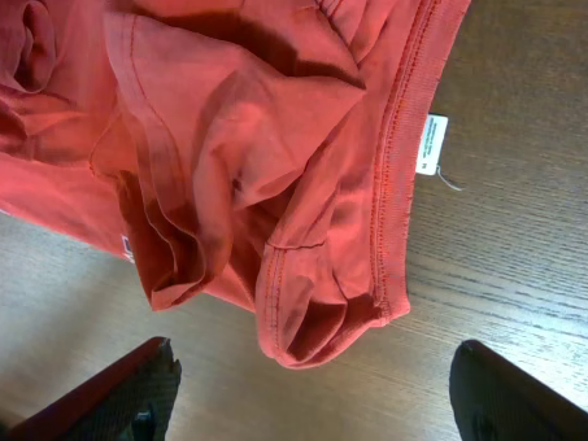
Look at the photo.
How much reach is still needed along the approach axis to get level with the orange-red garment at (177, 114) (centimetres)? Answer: 15.8cm.
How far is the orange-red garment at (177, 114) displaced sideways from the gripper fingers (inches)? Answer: Left: 3.0in.
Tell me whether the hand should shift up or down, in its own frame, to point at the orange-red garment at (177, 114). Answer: Up.
